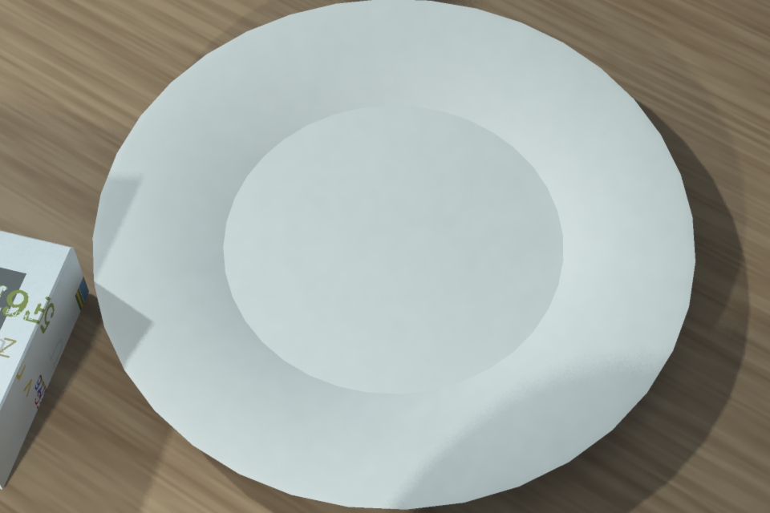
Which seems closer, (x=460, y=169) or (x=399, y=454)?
(x=399, y=454)

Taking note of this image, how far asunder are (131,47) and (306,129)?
93 millimetres

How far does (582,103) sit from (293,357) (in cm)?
16.5

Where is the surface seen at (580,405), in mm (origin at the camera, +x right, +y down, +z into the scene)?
(72, 55, 550)

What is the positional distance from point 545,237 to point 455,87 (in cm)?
8.1

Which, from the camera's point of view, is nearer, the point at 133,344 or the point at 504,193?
the point at 133,344

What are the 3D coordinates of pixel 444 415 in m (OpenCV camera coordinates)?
(0.022, 0.059, 0.553)

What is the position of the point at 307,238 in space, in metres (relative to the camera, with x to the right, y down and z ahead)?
(-0.031, -0.007, 0.599)

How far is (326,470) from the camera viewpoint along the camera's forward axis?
0.537 m

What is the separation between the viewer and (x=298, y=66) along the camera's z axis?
0.637 metres

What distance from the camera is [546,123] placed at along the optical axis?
2.040 ft

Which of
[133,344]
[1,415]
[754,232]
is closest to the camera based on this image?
[1,415]

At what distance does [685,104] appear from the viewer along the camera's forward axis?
63.8 centimetres

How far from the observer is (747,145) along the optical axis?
62.6 centimetres

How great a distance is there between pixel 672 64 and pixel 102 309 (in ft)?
0.880

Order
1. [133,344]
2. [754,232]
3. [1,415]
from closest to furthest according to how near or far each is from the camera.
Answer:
[1,415], [133,344], [754,232]

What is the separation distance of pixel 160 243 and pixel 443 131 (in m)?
0.129

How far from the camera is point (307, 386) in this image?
56.2 cm

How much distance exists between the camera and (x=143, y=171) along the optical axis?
0.606 m

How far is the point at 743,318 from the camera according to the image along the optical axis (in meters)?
0.583

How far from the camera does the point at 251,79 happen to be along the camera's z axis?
0.632 meters

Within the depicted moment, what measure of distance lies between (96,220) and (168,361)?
0.070 metres
